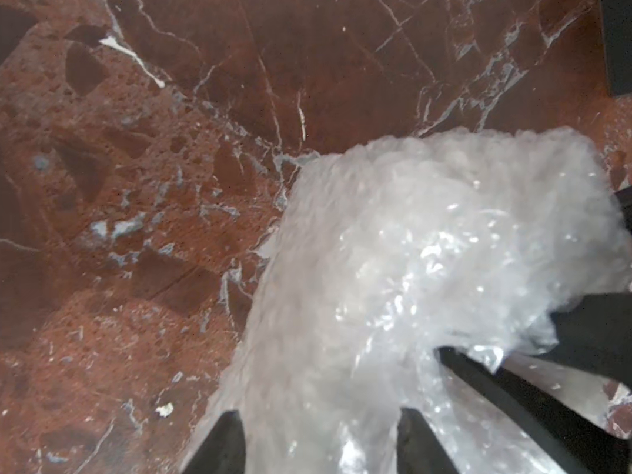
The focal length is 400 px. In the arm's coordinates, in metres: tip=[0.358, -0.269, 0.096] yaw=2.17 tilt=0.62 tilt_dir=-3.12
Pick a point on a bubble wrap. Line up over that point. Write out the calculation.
Bubble wrap: at (445, 236)
Spot straight below the gripper: (250, 338)
Error right in the picture ≈ 0.040 m
Error up in the picture ≈ 0.043 m
Picture right, in the arm's axes = (cos(yaw), sin(yaw)) = (cos(2.17), sin(2.17)) = (-0.564, 0.826)
Picture up, in the arm's axes = (-sin(yaw), cos(yaw)) = (-0.826, -0.564)
Move = error right · picture right + error up · picture up = 0.040 · (-0.564, 0.826) + 0.043 · (-0.826, -0.564) = (-0.058, 0.009) m
Target = tip + move = (0.358, -0.269) + (-0.058, 0.009) = (0.300, -0.260) m
Distance to move = √((-0.058)² + 0.009²) = 0.059 m
Already lined up (within 0.02 m)? 0.059 ≥ 0.02, so no
